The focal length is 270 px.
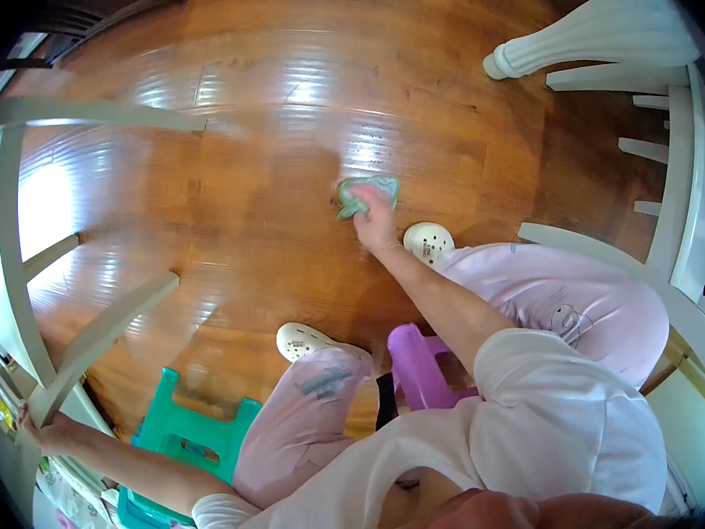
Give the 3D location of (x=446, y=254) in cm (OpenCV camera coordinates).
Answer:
(18.6, -2.0, 51.7)

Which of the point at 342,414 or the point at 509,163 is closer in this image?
the point at 342,414

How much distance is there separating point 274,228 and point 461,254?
37.3 centimetres

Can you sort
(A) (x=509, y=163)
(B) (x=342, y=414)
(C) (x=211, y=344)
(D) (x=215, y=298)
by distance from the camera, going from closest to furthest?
(B) (x=342, y=414)
(A) (x=509, y=163)
(D) (x=215, y=298)
(C) (x=211, y=344)

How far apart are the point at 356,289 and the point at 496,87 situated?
554 mm

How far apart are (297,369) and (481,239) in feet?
1.61

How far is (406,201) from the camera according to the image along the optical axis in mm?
520

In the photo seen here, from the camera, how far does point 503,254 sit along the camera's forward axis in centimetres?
40.6

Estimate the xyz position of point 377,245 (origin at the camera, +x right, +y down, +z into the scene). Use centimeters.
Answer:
(3.9, -2.9, 42.5)

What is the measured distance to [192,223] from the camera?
51.1 cm

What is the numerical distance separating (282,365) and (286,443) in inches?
14.78

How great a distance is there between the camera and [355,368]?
1.864 feet

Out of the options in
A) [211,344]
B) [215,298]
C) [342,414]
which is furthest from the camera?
[211,344]

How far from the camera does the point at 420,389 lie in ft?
1.66

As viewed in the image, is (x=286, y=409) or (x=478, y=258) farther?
(x=478, y=258)

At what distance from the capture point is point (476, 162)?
1.640ft

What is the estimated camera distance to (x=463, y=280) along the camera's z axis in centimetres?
45.9

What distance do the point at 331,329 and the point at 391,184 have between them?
350 millimetres

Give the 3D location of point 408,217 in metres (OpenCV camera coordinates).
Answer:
(0.112, -0.095, 0.535)

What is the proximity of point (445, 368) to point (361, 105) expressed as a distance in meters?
0.55

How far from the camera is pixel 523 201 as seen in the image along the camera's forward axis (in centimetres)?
53.7

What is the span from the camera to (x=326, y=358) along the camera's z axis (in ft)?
1.84

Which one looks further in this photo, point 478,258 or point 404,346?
point 404,346
